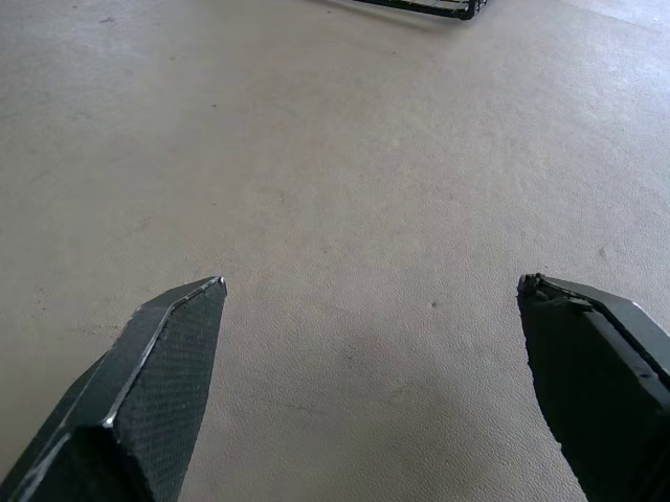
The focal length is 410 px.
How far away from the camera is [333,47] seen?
208 millimetres

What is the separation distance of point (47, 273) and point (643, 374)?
14.7 centimetres

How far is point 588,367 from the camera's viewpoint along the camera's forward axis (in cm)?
7.1

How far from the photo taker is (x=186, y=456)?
0.076 meters

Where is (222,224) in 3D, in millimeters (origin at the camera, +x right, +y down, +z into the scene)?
(-36, -9, 138)

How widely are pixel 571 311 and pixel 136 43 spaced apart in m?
0.230

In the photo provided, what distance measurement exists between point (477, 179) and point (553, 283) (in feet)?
0.249

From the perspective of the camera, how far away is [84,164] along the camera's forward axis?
0.156m

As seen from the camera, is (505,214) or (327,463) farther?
(505,214)

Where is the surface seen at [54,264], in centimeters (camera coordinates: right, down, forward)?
(-8.5, 0.4, 12.6)

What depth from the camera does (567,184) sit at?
15.3 centimetres

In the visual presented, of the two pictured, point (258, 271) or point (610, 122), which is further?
point (610, 122)

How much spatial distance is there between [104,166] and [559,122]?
18.7cm

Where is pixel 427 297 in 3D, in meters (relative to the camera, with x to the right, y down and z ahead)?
(0.029, 0.014, 0.123)

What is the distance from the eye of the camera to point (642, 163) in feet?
0.526

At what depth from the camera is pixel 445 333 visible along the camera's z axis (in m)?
0.116

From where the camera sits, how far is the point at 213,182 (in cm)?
15.0

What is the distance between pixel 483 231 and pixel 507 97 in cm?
8.3

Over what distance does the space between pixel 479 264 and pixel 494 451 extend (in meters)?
0.057

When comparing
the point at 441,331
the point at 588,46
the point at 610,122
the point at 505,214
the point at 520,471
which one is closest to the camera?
the point at 520,471

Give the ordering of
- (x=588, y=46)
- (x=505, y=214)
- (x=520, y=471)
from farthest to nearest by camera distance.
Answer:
(x=588, y=46) → (x=505, y=214) → (x=520, y=471)

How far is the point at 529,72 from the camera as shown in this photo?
0.199 metres

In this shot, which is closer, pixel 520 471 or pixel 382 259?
pixel 520 471
